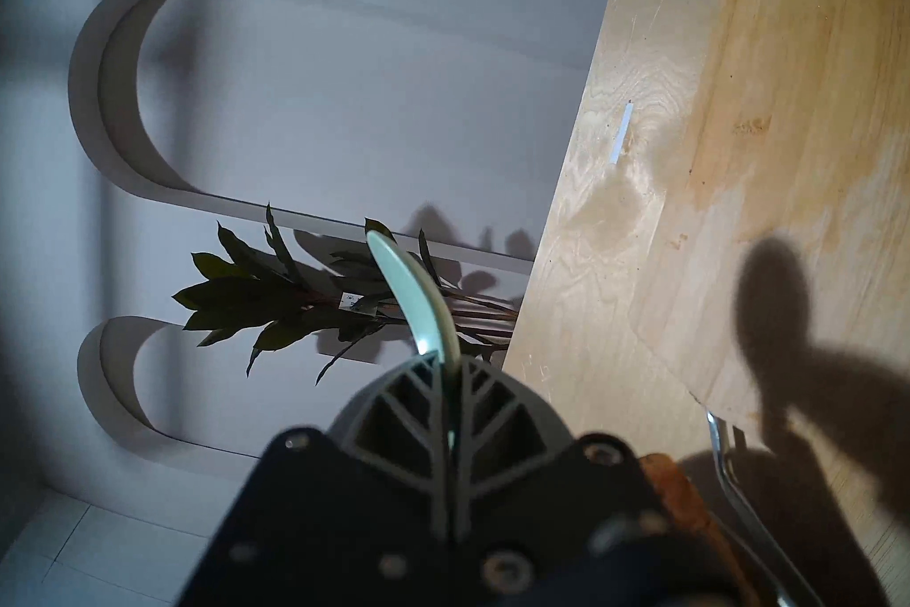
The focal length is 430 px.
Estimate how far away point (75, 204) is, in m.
1.46
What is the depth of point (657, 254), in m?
0.21
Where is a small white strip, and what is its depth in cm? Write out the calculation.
Position in the image: (622, 131)
Edge pixels: (612, 164), (631, 101)
Size in the image = √((631 - 612)² + (164 - 101)²) = 66 px
True size ≈ 4.6 cm
Depth = focal length × true size / size in the image = 430 × 4.6 / 66 = 30.0 cm
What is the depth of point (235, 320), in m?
1.29
